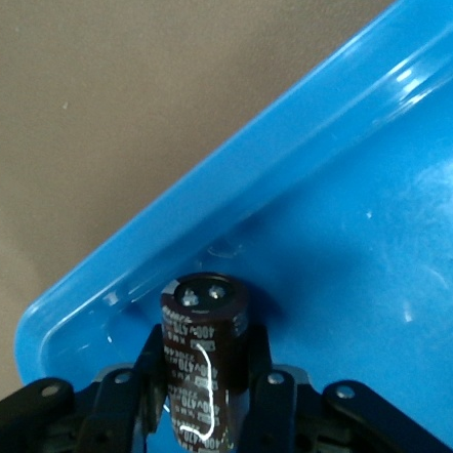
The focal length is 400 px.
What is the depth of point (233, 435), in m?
0.138
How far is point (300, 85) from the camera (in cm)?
9.7
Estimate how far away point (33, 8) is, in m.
0.142
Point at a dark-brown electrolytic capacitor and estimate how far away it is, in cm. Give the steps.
Location: (200, 320)
Opposite edges: (167, 362), (245, 362)
Size in pixels = 245 − 167 = 78 px
Actual size ≈ 2.6 cm
Distance from the camera = focal length × actual size / size in pixels = 400 × 2.6 / 78 = 13.3 cm
